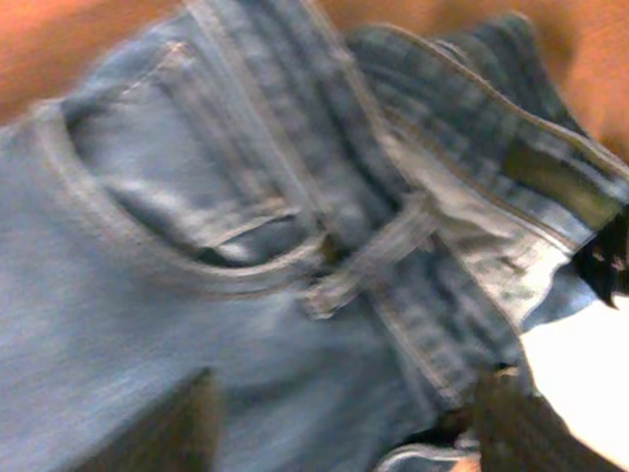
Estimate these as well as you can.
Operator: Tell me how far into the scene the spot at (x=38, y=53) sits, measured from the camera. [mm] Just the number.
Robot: 220
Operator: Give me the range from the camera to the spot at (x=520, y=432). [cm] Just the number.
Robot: 6.4
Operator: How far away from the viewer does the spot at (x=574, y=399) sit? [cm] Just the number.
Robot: 26.7
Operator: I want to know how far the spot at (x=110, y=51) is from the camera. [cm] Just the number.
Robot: 22.4
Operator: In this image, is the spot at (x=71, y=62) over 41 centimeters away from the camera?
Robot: nope
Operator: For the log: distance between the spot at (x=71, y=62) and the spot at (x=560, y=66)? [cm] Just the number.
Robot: 28.2
